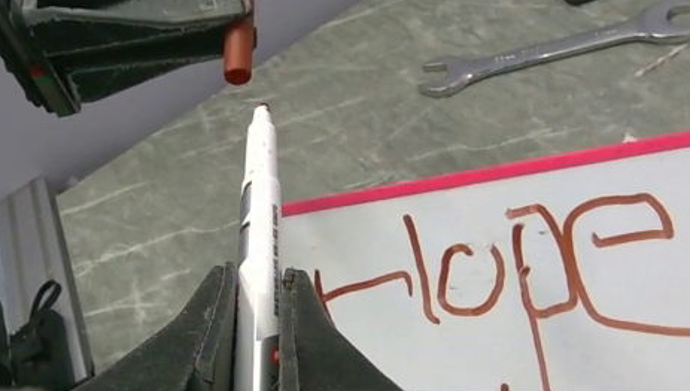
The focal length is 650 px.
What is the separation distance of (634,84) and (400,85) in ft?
0.62

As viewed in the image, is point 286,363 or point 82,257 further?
point 82,257

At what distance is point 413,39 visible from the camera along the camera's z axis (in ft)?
2.05

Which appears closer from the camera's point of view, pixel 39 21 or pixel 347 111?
pixel 39 21

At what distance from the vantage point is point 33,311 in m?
0.53

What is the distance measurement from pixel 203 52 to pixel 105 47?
3.9cm

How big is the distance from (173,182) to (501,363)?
41.8 cm

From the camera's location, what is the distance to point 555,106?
1.712ft

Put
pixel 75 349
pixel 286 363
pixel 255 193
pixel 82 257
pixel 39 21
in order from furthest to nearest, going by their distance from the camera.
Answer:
pixel 82 257
pixel 75 349
pixel 39 21
pixel 255 193
pixel 286 363

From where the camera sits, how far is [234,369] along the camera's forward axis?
111mm

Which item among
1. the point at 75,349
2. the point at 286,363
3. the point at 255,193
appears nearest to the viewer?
the point at 286,363

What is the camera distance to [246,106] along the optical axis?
2.120 feet

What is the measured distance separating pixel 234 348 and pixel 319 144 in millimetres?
470

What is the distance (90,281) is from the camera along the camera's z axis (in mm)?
568

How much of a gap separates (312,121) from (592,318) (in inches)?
14.97

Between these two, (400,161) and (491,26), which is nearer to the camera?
(400,161)

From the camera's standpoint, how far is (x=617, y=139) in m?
0.48

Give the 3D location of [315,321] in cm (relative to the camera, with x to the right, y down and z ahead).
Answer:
(-0.5, 2.1, 10.9)

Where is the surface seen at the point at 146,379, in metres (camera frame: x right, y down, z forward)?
(-0.026, 0.024, 0.081)

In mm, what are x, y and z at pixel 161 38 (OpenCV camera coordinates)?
(-73, -63, 252)

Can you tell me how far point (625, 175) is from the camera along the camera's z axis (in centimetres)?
26.2

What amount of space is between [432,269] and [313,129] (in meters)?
0.33

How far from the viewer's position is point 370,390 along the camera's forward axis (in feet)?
0.27
